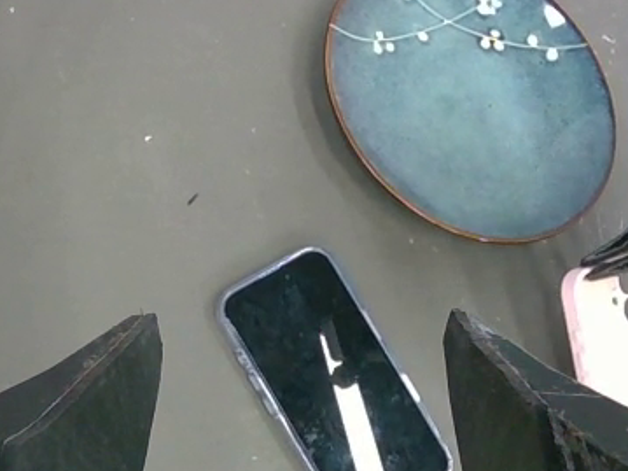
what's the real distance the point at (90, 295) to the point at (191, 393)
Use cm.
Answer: 7.3cm
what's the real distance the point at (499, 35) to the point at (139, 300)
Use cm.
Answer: 30.8cm
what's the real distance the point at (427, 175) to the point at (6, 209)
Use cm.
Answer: 24.2cm
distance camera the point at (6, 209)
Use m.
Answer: 0.348m
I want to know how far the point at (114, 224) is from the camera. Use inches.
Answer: 14.3in
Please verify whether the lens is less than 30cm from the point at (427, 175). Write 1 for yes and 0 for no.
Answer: 0
